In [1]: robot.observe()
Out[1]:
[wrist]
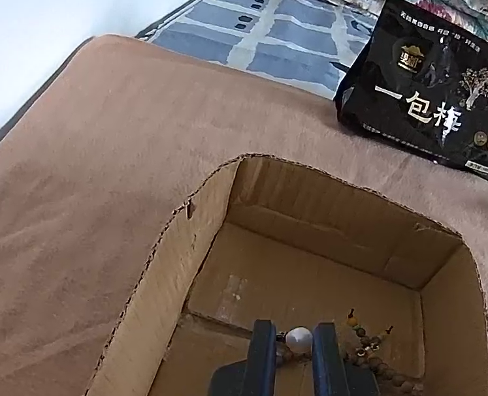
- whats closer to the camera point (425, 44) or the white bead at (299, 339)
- The white bead at (299, 339).
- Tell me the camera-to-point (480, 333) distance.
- About 186 mm.
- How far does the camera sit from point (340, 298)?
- About 254 mm.
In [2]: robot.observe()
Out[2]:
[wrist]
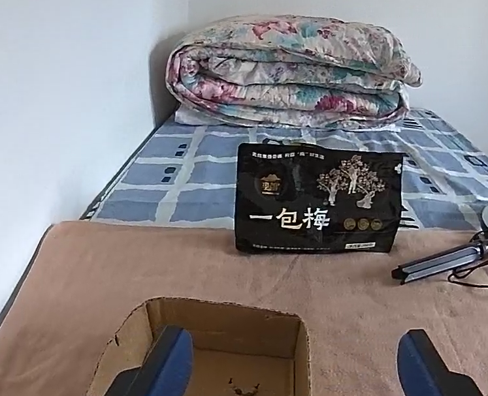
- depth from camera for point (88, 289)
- About 488 mm.
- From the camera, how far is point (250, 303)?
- About 480 mm.
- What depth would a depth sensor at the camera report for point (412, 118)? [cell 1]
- About 392 mm.
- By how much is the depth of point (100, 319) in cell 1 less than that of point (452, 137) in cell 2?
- 1025 mm.
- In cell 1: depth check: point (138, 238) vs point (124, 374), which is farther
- Point (138, 238).
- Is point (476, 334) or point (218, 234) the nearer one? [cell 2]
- Point (476, 334).
